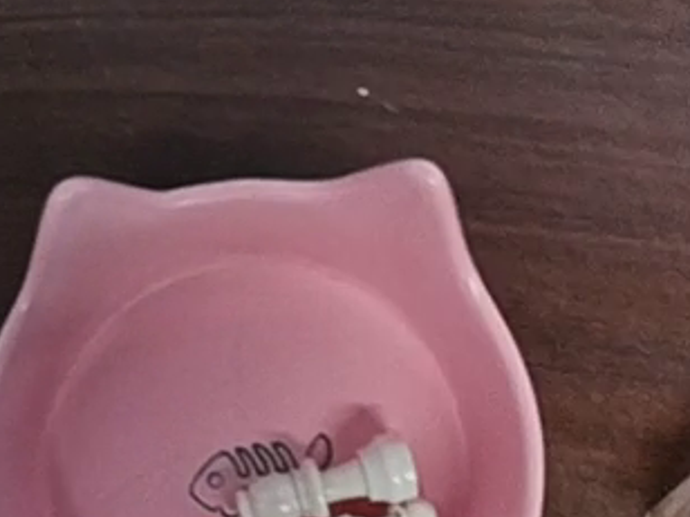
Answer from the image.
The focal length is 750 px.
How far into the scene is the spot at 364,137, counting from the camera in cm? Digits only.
22.3

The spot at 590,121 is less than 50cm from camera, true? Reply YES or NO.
YES

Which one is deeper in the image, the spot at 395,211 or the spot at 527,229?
spot at 527,229

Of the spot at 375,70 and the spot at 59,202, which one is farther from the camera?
spot at 375,70

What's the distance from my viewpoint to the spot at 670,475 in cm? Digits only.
20.3

